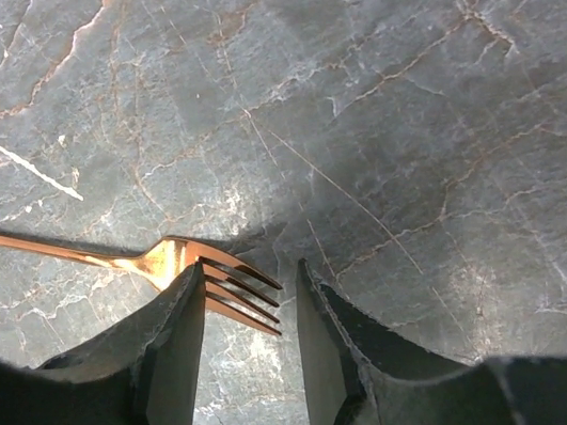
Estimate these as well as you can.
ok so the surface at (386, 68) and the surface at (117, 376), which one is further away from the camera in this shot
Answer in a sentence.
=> The surface at (386, 68), it's more distant.
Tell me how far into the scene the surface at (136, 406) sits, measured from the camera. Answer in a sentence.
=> It's about 6.1 cm away.
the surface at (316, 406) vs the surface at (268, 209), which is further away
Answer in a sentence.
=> It's the surface at (268, 209).
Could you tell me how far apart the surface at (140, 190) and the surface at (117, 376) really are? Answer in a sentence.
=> I get 11.6 cm.
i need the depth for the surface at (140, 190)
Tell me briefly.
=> Maybe 16.6 cm.
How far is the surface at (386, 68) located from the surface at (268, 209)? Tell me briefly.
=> ~5.6 cm
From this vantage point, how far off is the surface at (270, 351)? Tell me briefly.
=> Somewhere near 16.4 cm.
